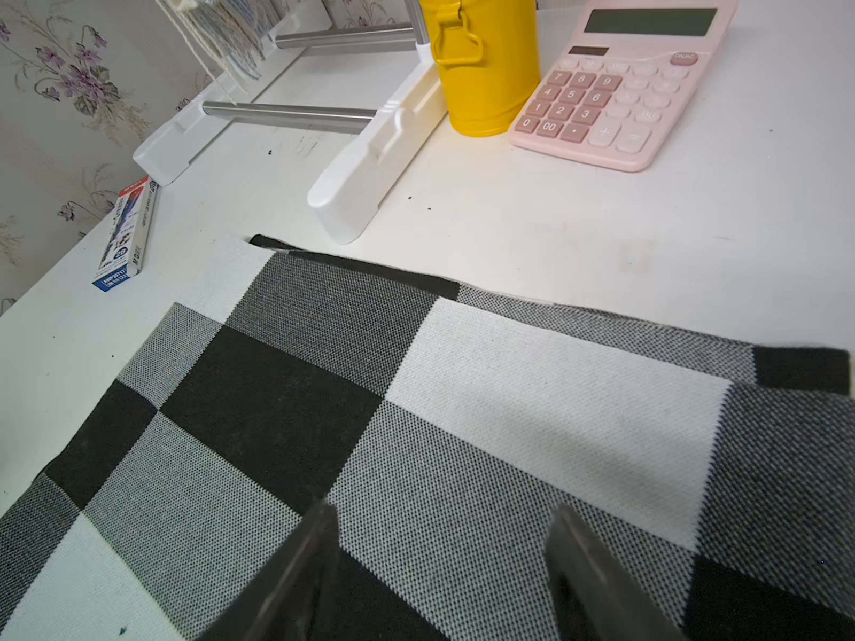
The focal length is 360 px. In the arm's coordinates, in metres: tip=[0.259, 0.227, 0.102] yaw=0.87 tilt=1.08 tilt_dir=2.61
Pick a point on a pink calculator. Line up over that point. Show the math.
Pink calculator: at (600, 114)
Where the gripper would land: (494, 546)
Error right in the picture ≈ 0.107 m
Error up in the picture ≈ 0.268 m
Picture right, in the arm's axes = (cos(yaw), sin(yaw)) = (cos(0.87), sin(0.87)) = (0.645, 0.764)
Picture up, in the arm's axes = (-sin(yaw), cos(yaw)) = (-0.764, 0.645)
Move = error right · picture right + error up · picture up = 0.107 · (0.645, 0.764) + 0.268 · (-0.764, 0.645) = (-0.136, 0.255) m
New position = tip + move = (0.259, 0.227) + (-0.136, 0.255) = (0.123, 0.482) m
Distance to move = √((-0.136)² + 0.255²) = 0.289 m
Already lined up (within 0.02 m)? 0.289 ≥ 0.02, so no
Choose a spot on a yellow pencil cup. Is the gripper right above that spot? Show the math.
Yellow pencil cup: at (482, 34)
Where the gripper would land: (494, 546)
Error right in the picture ≈ 0.030 m, ignoring height (the point only appears left of the landing spot because of the viewpoint)
Error up in the picture ≈ 0.306 m
Picture right, in the arm's axes = (cos(yaw), sin(yaw)) = (cos(0.87), sin(0.87)) = (0.645, 0.764)
Picture up, in the arm's axes = (-sin(yaw), cos(yaw)) = (-0.764, 0.645)
Move = error right · picture right + error up · picture up = 0.030 · (0.645, 0.764) + 0.306 · (-0.764, 0.645) = (-0.214, 0.220) m
New position = tip + move = (0.259, 0.227) + (-0.214, 0.220) = (0.045, 0.447) m
Distance to move = √((-0.214)² + 0.220²) = 0.307 m
Lined up (within 0.02 m)? 0.307 ≥ 0.02, so no
